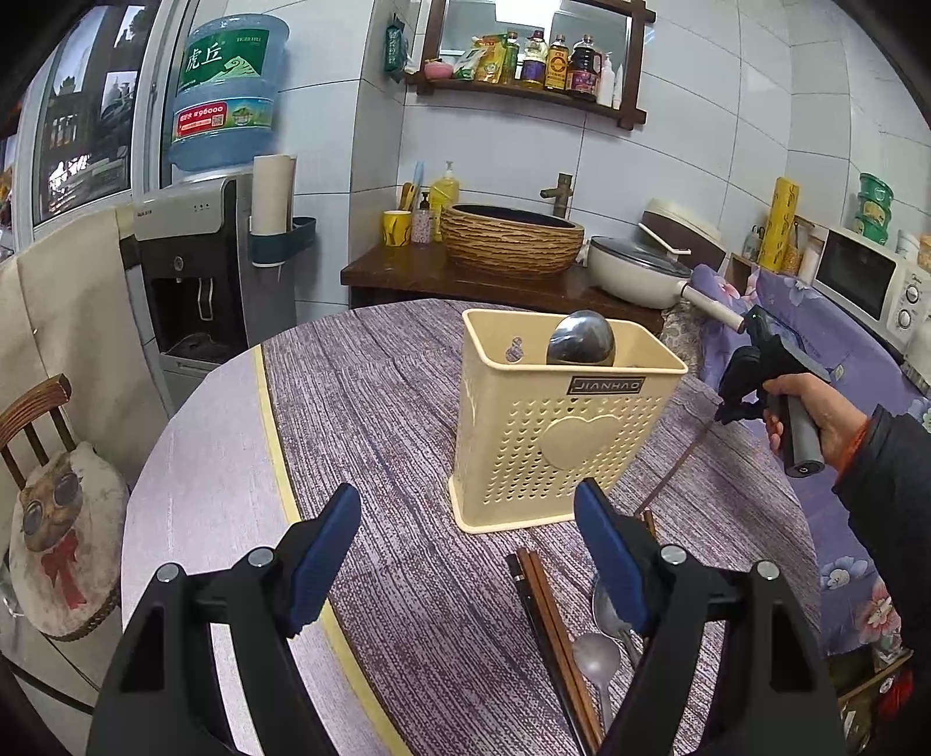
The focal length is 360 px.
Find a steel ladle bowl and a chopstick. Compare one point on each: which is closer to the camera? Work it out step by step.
Steel ladle bowl: pixel (580, 341), depth ≈ 18.5 cm
Chopstick: pixel (678, 465), depth ≈ 34.8 cm
Depths: 18.5 < 34.8
Closer: steel ladle bowl
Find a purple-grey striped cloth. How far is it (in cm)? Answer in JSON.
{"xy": [372, 407], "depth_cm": 37.0}
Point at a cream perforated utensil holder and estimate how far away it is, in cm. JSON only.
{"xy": [553, 430], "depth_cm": 20.6}
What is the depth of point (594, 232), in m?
1.088
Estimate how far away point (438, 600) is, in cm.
21.1
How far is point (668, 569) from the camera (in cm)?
6.5
